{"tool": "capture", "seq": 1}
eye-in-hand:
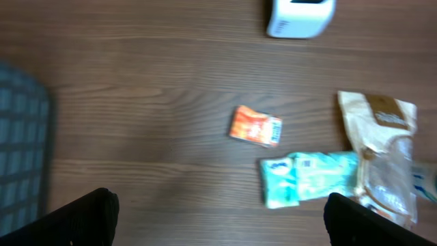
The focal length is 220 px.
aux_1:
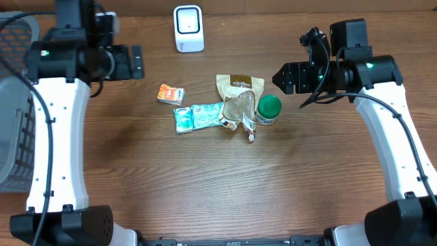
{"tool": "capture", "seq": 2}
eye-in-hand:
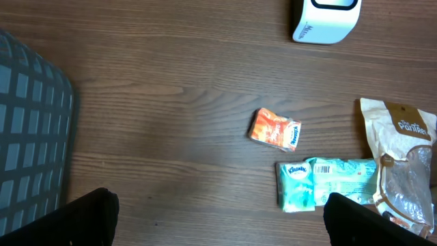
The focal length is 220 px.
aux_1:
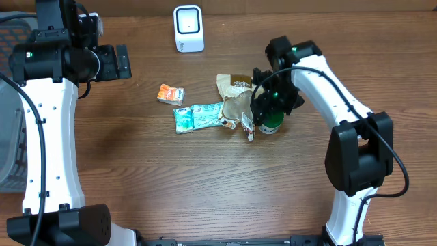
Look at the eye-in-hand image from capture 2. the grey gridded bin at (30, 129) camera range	0.237 m
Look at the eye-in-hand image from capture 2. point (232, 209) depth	0.364 m
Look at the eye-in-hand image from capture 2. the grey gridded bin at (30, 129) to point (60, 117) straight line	0.058 m
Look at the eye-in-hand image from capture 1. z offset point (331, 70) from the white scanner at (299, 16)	0.059 m
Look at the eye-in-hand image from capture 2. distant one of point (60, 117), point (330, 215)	point (60, 117)
